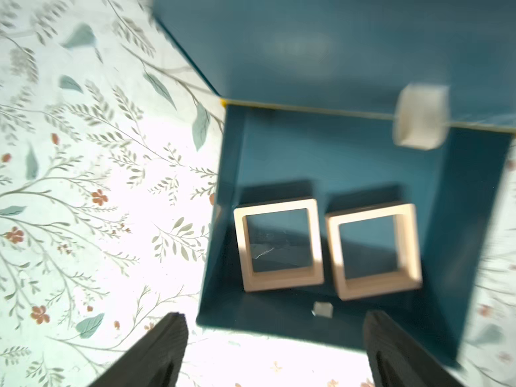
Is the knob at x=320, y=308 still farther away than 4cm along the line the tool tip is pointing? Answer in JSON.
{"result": true}
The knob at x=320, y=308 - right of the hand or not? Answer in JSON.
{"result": true}
